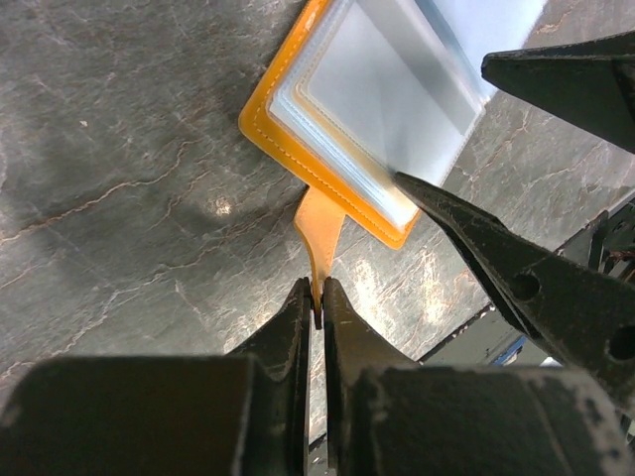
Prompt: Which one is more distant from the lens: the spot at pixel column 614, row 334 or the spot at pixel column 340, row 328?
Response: Of the spot at pixel column 614, row 334 and the spot at pixel column 340, row 328, the more distant from the viewpoint is the spot at pixel column 340, row 328.

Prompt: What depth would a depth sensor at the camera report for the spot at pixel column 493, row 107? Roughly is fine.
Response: Relative to the camera, the spot at pixel column 493, row 107 sits at a depth of 21cm.

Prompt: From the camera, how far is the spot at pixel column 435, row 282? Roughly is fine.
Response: The depth of the spot at pixel column 435, row 282 is 23cm.

